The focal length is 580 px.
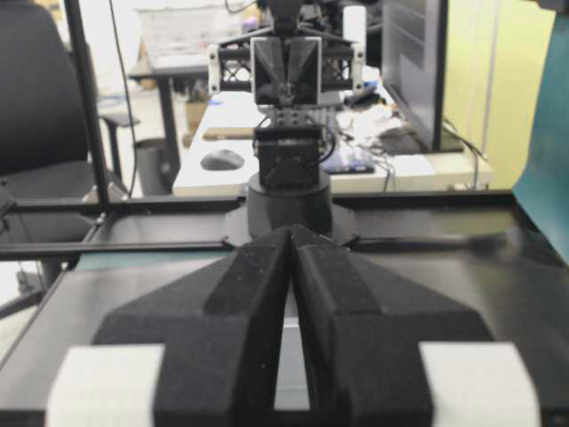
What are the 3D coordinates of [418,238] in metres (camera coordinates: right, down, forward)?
(0.200, 0.025, 0.842)

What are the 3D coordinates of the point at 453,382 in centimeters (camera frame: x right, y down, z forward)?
(2.3, 2.1, 7.6)

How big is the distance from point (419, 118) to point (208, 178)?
47.5 cm

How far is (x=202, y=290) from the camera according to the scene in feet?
0.345

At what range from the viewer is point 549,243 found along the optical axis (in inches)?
32.02

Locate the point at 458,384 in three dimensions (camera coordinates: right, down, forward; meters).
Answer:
(0.023, 0.021, 0.076)

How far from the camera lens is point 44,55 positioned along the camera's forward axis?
1.704 meters

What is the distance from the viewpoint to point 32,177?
169.7 centimetres

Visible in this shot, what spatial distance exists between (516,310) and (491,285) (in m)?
0.064

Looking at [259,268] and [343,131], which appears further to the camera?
[343,131]

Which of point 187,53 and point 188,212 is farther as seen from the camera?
point 187,53

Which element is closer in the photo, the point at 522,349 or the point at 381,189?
the point at 522,349

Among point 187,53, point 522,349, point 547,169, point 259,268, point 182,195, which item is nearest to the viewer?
point 259,268

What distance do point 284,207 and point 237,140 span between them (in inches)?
30.18

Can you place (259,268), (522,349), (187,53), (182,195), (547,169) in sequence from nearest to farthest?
1. (259,268)
2. (522,349)
3. (547,169)
4. (182,195)
5. (187,53)

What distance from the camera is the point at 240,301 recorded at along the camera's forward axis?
3.89 inches

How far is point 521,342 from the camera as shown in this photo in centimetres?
60.0

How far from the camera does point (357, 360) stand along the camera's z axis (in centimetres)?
7.8

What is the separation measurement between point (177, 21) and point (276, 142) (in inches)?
70.46

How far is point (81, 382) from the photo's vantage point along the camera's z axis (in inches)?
3.15

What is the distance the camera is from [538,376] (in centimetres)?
55.3

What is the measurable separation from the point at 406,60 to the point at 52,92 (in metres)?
1.022

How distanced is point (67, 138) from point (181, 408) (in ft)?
5.965
